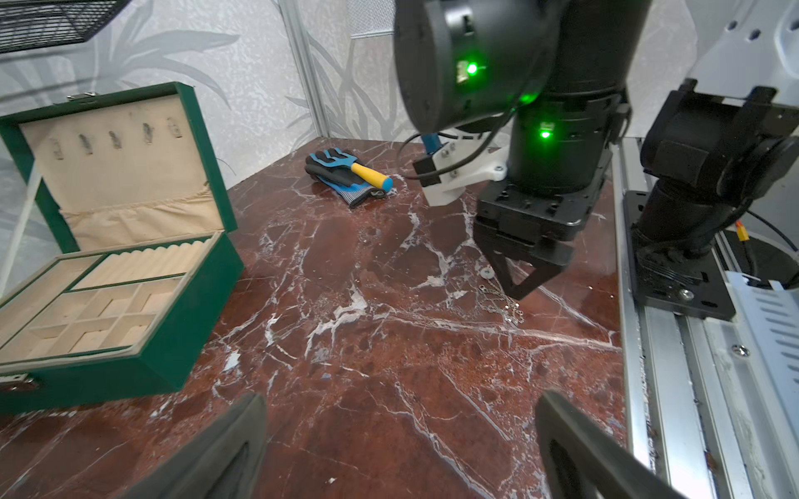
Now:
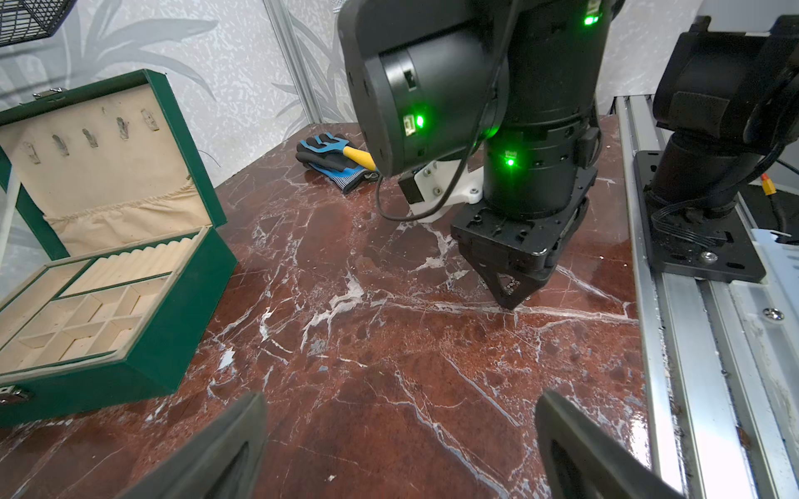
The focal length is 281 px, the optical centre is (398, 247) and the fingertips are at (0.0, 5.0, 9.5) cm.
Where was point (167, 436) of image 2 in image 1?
[172, 432]
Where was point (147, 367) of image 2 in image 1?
[158, 364]
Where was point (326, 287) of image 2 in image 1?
[331, 298]
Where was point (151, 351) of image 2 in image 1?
[163, 349]
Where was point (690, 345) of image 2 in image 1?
[667, 375]
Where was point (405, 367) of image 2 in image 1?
[405, 379]
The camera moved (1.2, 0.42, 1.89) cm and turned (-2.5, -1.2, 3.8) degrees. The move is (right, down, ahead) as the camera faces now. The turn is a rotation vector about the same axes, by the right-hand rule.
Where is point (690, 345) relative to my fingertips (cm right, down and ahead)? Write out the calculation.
Match in image 1: (667, 375)
Lens distortion: small
Without the rotation = (667, 375) rotated by (2.5, 1.2, -3.8) degrees = (681, 345)
Parallax in x = 681 - 690 = -9 px, too small to triangulate
Estimated depth ~ 20.5 cm
Right of the camera ~ 21.4 cm
Down from the camera ~ 6.7 cm
From the fingertips = (right, down, depth) - fingertips = (21.4, 6.7, 20.5) - (0.0, 5.0, 9.5) = (21.4, 1.7, 11.0) cm
If I closed now, would that point be between the fingertips? no
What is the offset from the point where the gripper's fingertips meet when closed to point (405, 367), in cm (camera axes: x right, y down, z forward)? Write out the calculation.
Match in image 1: (405, 379)
Lens distortion: small, but non-square pixels can throw off triangulation
Estimated depth ~ 23.6 cm
Right of the camera ~ 0.7 cm
Down from the camera ~ 9.4 cm
From the fingertips = (right, down, depth) - fingertips = (0.7, 9.4, 23.6) - (0.0, 5.0, 9.5) = (0.7, 4.4, 14.1) cm
If I closed now, would that point be between the fingertips? no
